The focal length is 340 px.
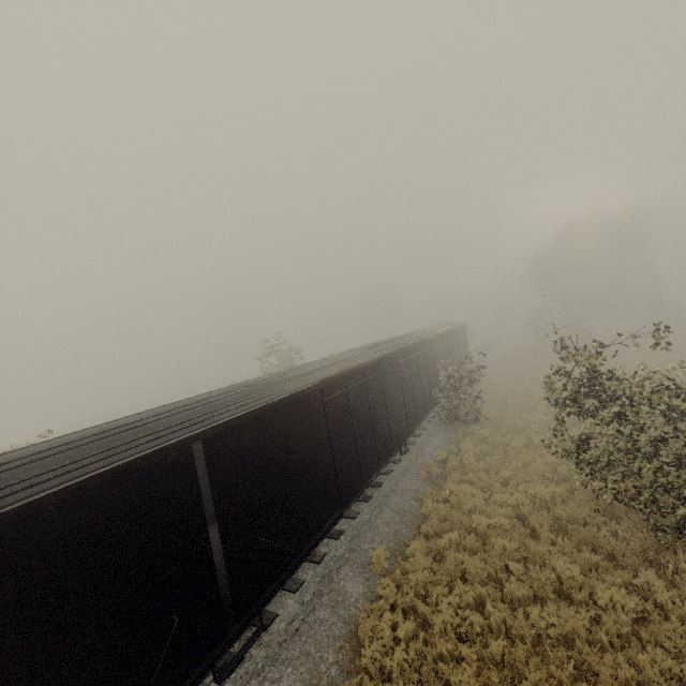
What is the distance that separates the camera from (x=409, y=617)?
7.78m

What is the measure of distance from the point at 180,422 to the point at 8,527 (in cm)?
253

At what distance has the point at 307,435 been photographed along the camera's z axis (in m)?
8.48

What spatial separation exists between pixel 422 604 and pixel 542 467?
301 inches

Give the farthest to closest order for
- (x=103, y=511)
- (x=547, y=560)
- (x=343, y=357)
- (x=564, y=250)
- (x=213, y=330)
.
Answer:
(x=213, y=330)
(x=564, y=250)
(x=343, y=357)
(x=547, y=560)
(x=103, y=511)

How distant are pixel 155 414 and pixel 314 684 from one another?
5748 mm

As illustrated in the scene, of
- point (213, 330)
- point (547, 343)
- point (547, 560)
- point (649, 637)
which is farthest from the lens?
point (213, 330)

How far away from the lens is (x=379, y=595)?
8211 millimetres

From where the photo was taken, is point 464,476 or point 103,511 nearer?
point 103,511

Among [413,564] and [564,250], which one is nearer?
[413,564]

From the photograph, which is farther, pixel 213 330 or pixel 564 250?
pixel 213 330

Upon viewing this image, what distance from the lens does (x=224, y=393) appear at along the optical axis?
799 cm

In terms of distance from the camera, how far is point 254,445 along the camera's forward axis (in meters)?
6.93

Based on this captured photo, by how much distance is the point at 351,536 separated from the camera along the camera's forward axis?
10.1m

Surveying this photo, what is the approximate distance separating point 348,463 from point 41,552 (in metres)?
7.19

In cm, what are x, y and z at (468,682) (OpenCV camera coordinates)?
(217, 583, 590)

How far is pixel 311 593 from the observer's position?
8188 millimetres

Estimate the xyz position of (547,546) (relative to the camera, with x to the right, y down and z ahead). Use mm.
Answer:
(4958, 4932, 8328)
